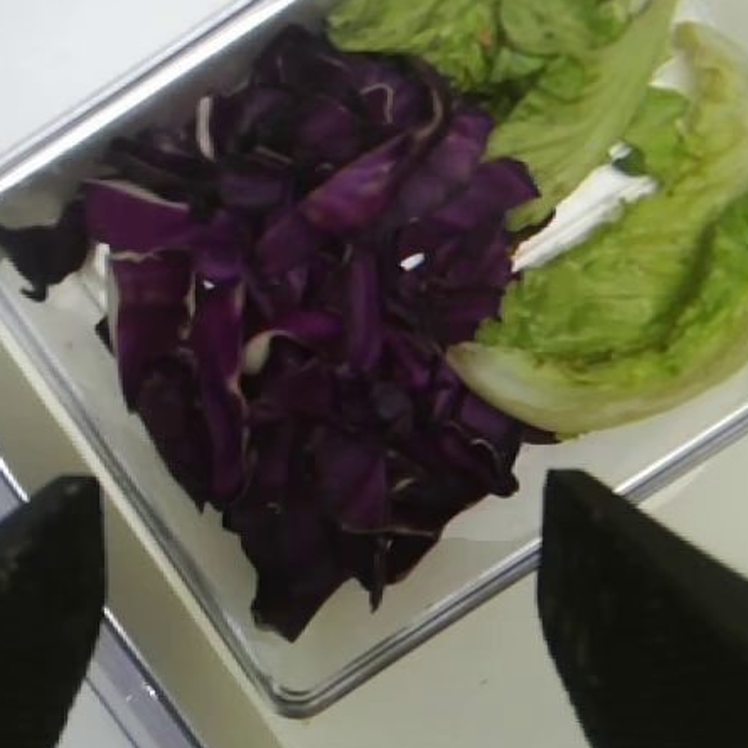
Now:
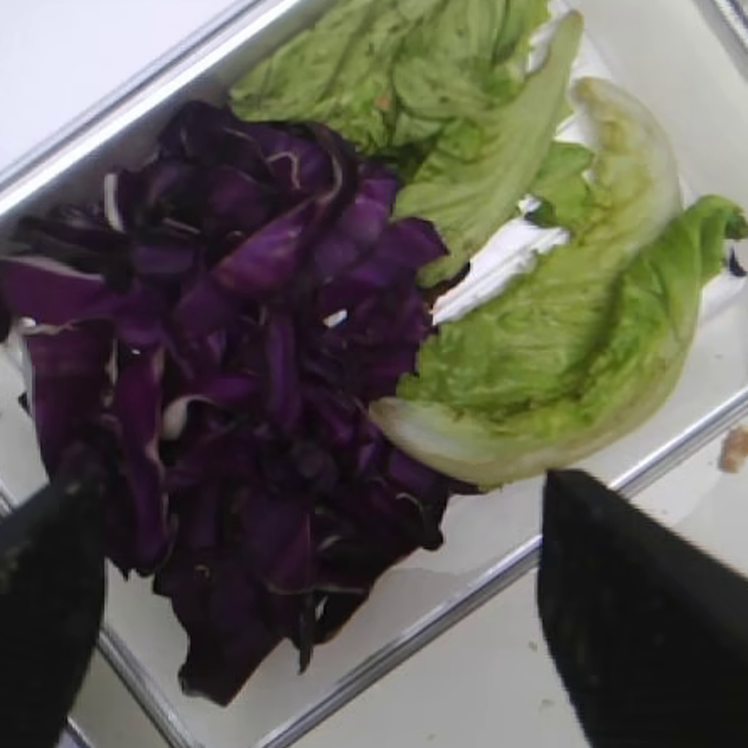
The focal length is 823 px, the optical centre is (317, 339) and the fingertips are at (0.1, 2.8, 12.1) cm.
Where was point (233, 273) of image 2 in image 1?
[321, 207]
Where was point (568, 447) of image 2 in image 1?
[654, 397]
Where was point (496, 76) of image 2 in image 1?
[600, 14]
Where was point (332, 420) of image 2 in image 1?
[410, 363]
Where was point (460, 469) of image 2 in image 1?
[540, 416]
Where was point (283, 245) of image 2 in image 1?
[375, 180]
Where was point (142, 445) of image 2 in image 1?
[223, 378]
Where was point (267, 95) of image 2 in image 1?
[365, 23]
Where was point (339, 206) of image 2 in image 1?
[433, 142]
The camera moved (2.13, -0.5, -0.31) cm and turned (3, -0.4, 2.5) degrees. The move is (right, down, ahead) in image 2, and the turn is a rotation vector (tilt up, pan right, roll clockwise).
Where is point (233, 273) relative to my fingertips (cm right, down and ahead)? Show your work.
In image 1: (321, 207)
Lens distortion: small
Corrected for the turn = (321, 207) rotated by (-3, 0.4, -2.5) degrees = (322, 251)
Parallax in x = 322 − 233 = 89 px
Pixels from centre = 322 − 317 = 5 px
Depth = (focal length × move right − pixels from centre × move ahead) ÷ parallax = (823 × 2.13 − 5 × (-0.31)) ÷ 89 = (1752.99 − (-1.55)) ÷ 89 = 1754.54 ÷ 89 = 19.7 cm
Right of the camera = (x − centre x) × depth ÷ focal length = (233 − 317) × 19.7 ÷ 823 = -2.0 cm
Down from the camera = (y − centre y) × depth ÷ focal length = (273 − 339) × 19.7 ÷ 823 = -1.6 cm
From the fingertips = (right, down, depth) − fingertips = (-2.0, -1.6, 19.7) − (0.1, 2.8, 12.1) = (-2.1, -4.4, 7.6) cm
Between the fingers? no
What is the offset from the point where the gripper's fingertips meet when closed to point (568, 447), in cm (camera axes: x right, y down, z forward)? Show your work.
In image 1: (654, 397)
Lens distortion: small
Corrected for the turn = (654, 397) rotated by (-3, 0.4, -2.5) degrees = (665, 426)
Parallax in x = 665 − 568 = 97 px
Pixels from centre = 665 − 317 = 348 px
Depth = (focal length × move right − pixels from centre × move ahead) ÷ parallax = (823 × 2.13 − 348 × (-0.31)) ÷ 97 = (1752.99 − (-107.88)) ÷ 97 = 1860.87 ÷ 97 = 19.2 cm
Right of the camera = (x − centre x) × depth ÷ focal length = (568 − 317) × 19.2 ÷ 823 = 5.9 cm
Down from the camera = (y − centre y) × depth ÷ focal length = (447 − 339) × 19.2 ÷ 823 = 2.5 cm
From the fingertips = (right, down, depth) − fingertips = (5.9, 2.5, 19.2) − (0.1, 2.8, 12.1) = (5.8, -0.3, 7.1) cm
Between the fingers? no
